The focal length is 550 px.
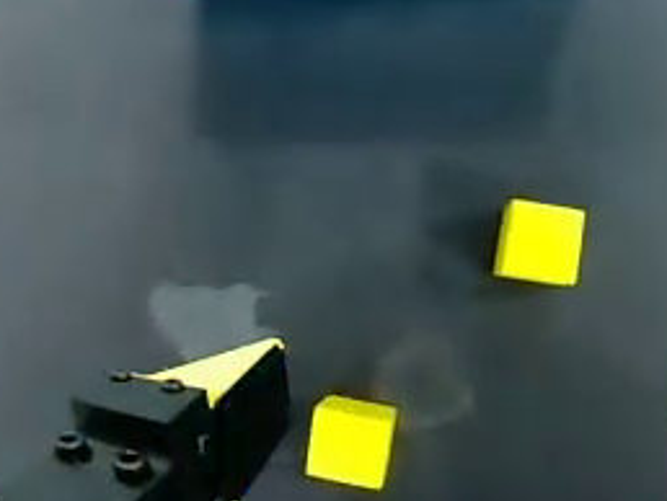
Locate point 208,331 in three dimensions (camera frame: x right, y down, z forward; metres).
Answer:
(-0.061, 0.040, 0.256)

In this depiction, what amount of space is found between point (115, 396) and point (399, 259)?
172 mm

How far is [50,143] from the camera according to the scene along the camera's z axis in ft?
0.937

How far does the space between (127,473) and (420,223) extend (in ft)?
0.621

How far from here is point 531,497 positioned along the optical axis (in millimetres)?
221

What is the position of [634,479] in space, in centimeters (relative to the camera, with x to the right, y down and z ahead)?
(13.0, 11.5, 21.2)

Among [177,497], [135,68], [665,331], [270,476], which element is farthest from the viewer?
[135,68]

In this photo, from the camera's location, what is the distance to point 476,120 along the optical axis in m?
0.238

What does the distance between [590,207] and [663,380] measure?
0.090 meters

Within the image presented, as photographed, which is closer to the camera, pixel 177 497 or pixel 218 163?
pixel 177 497

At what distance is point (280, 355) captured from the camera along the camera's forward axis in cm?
12.0

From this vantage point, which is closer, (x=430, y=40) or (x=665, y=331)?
(x=665, y=331)

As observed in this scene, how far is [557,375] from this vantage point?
8.78 inches

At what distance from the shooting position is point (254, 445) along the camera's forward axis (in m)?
0.104

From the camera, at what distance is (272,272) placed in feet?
0.825

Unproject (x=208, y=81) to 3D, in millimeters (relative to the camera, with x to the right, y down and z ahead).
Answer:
(-68, -83, 268)

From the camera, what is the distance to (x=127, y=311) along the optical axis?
0.872 feet

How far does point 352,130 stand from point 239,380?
172 mm

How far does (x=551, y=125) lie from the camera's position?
231mm

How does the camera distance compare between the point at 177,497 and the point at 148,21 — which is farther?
the point at 148,21

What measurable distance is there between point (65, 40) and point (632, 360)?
35.7cm

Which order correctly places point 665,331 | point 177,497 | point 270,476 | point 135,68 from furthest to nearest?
point 135,68, point 270,476, point 665,331, point 177,497

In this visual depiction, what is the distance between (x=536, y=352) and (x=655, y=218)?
83mm
